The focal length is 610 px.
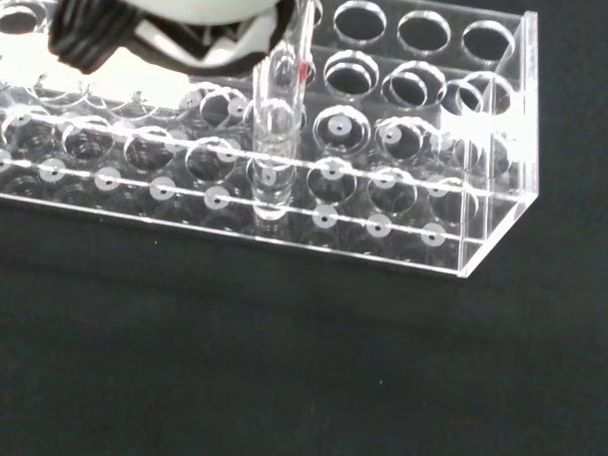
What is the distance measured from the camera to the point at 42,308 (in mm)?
244

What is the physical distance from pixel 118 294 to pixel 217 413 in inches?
2.48

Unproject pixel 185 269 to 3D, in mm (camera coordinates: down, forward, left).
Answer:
(18, 255, 50)

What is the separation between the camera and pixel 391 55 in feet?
0.743

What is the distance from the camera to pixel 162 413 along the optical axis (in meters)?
0.230

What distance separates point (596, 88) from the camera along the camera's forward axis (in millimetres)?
312

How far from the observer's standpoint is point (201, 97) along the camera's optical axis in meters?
0.238

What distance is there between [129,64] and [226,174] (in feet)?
0.184

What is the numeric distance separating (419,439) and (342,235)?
88 mm

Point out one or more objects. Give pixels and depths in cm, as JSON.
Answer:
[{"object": "test tube", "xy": [278, 142], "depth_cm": 21.0}]

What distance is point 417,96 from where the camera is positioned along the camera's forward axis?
0.772 feet

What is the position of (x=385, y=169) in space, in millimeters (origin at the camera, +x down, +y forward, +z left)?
(-21, 214, -29)

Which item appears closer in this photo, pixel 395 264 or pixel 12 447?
pixel 12 447

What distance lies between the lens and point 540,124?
300mm

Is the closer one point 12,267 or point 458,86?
point 458,86

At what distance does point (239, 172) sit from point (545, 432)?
0.521 ft

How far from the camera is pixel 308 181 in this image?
0.247m
